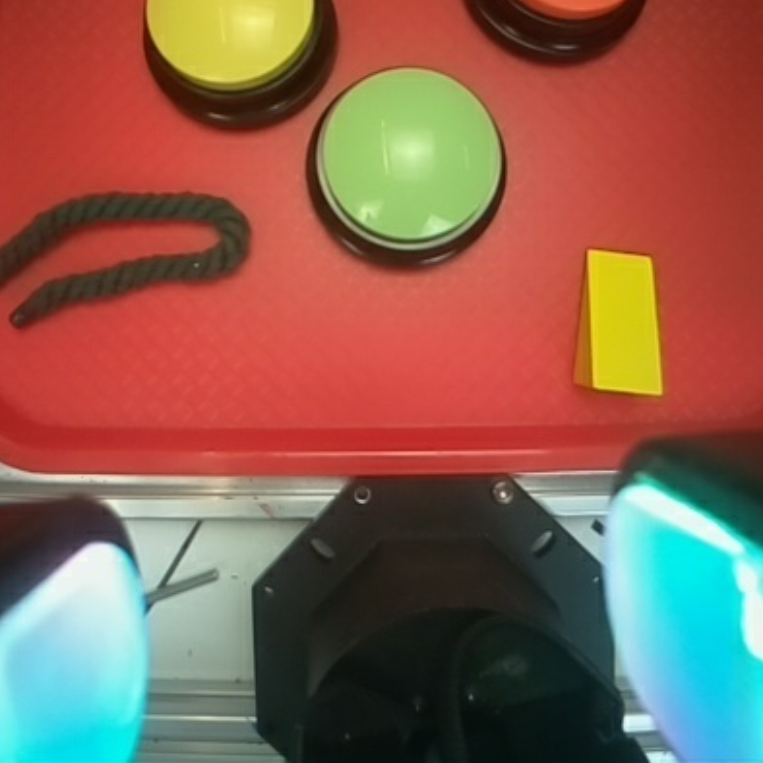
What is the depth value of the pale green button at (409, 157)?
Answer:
Close to 26.0 centimetres.
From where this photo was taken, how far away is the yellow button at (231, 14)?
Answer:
I'd estimate 26.0 centimetres.
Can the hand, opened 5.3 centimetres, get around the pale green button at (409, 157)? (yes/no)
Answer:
No.
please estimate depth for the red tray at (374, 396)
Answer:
Around 28.5 centimetres.
